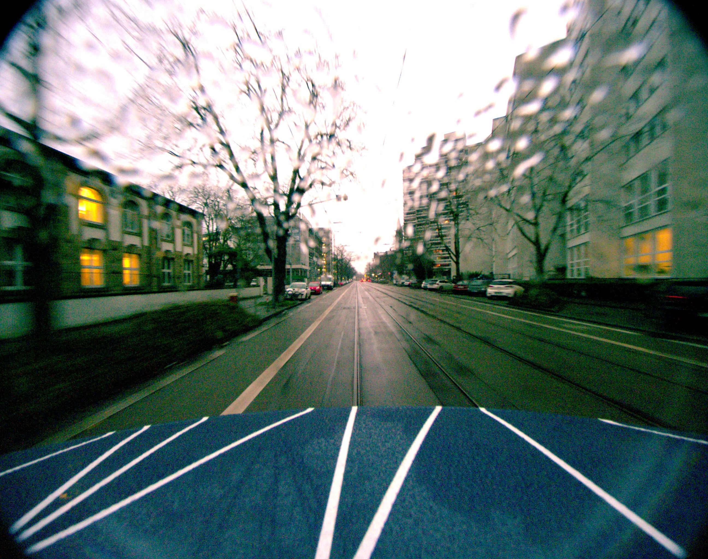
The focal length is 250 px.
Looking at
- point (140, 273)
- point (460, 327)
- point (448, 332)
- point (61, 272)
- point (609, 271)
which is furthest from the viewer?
point (609, 271)

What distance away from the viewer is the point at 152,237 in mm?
18117

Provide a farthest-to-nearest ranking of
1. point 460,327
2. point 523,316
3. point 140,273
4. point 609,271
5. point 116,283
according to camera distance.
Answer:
point 609,271 > point 140,273 > point 116,283 > point 523,316 > point 460,327

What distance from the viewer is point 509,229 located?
3609cm

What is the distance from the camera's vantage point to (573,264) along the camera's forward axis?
78.0 feet

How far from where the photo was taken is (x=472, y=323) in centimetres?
906

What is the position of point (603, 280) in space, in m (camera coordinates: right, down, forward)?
(18.70, -0.17, 18.75)

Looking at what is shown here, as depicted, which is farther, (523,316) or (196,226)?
(196,226)

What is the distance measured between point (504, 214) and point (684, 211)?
25462mm

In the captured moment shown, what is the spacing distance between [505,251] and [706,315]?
33.9 meters

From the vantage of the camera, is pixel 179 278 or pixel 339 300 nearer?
pixel 339 300

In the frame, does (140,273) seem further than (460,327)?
Yes

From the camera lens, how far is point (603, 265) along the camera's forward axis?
18664 mm

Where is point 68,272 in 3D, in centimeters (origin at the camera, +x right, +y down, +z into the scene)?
(-1477, -49, 1280)

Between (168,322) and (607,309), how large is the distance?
18671 millimetres

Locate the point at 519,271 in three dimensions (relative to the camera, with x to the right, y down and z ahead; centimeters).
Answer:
(1809, -117, 2734)

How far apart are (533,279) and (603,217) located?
9.37 m

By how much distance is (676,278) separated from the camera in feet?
43.7

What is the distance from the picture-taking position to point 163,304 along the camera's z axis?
11.4 m

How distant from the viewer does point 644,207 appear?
15.9 m

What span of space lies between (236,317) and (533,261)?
29624 mm

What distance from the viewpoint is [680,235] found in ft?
43.3

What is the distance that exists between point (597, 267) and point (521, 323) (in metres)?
15.8
